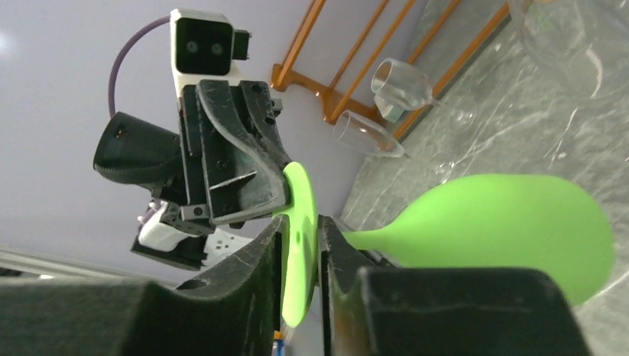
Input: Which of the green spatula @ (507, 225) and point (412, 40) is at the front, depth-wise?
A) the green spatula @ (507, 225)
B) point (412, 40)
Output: A
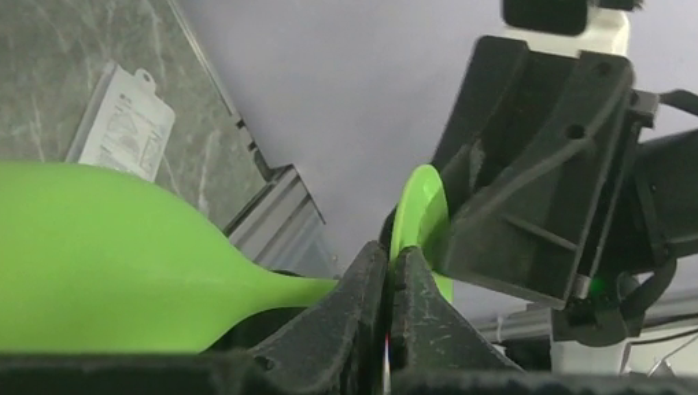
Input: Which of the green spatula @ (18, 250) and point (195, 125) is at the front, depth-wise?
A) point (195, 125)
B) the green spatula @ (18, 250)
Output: B
